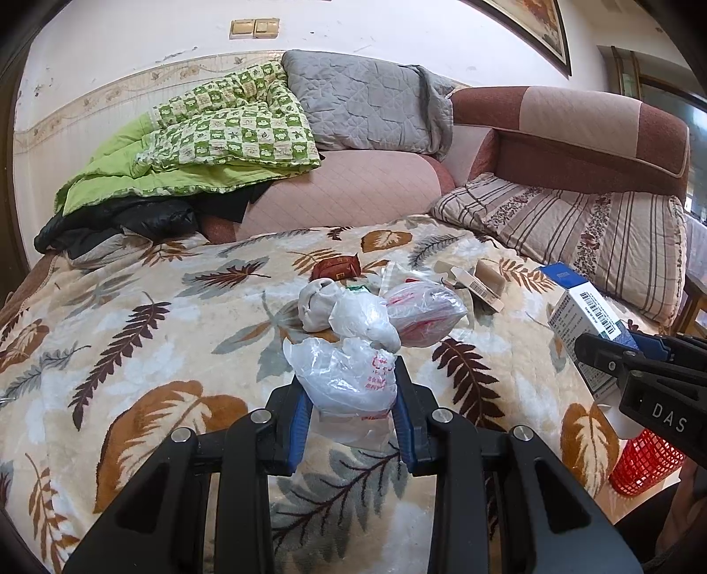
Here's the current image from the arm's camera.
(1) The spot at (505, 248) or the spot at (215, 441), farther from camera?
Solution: the spot at (505, 248)
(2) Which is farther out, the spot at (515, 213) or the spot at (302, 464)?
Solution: the spot at (515, 213)
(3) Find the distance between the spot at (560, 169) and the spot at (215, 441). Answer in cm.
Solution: about 97.5 cm
